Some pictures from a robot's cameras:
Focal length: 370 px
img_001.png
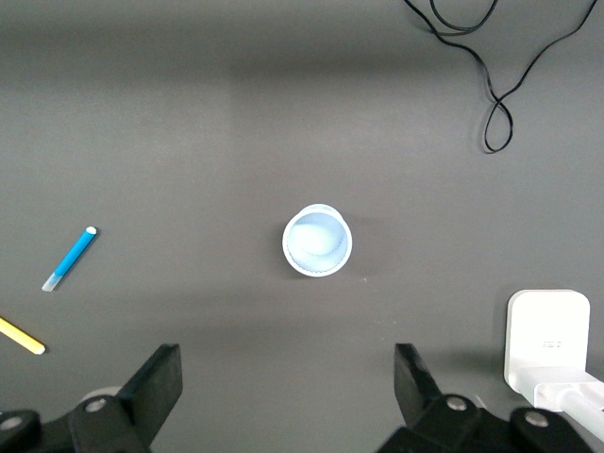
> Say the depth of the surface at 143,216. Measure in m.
0.581
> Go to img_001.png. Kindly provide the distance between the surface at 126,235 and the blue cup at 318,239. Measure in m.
0.308
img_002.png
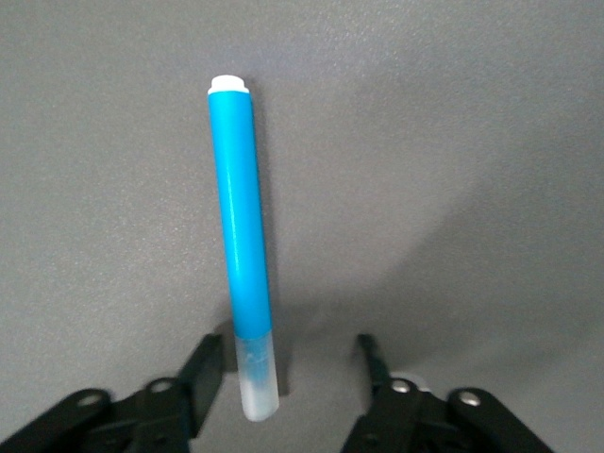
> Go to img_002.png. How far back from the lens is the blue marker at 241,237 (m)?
0.137
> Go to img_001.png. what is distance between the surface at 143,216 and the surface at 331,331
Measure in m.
0.354
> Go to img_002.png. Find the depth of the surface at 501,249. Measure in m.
0.144
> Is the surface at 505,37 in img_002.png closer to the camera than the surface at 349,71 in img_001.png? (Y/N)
Y.
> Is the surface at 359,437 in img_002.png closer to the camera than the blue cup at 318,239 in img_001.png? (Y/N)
Y.
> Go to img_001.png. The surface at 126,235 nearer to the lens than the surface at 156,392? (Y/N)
N.
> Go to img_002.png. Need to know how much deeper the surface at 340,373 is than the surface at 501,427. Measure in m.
0.063
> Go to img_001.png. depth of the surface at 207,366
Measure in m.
0.610
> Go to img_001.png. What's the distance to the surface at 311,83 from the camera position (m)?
0.547
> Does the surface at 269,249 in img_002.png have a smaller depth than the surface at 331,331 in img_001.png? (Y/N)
Y.
